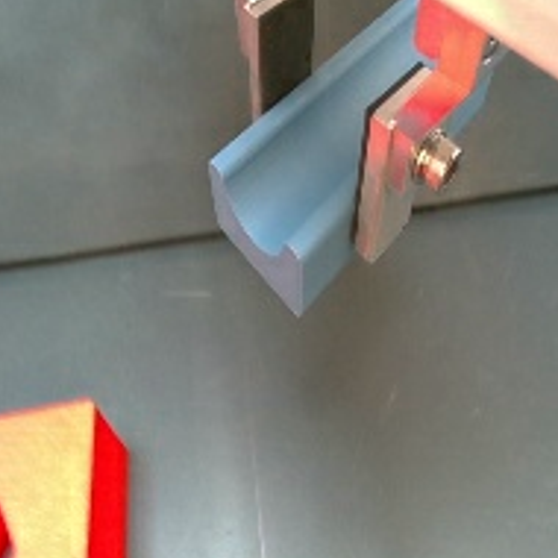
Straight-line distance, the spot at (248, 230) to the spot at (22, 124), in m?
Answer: 0.187 meters
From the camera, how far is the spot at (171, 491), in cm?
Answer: 22.6 centimeters
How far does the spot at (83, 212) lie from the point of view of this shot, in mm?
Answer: 272 millimeters
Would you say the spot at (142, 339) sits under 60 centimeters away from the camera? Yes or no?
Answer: yes
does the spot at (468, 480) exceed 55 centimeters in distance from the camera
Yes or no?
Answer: no
